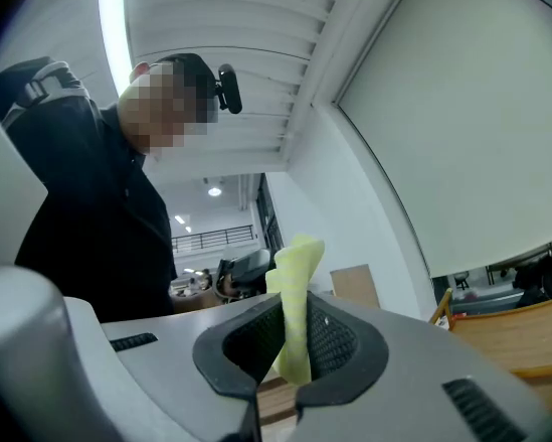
Which has the larger depth value, pixel (206, 216) or pixel (330, 127)? pixel (206, 216)
Locate the cloth and estimate the distance from the camera (feet). If something is missing from the image, reply n/a. (293, 301), 0.3 feet
Please determine how far apart pixel (218, 250) and pixel (186, 199) are. (in feet) Digits only. 8.7
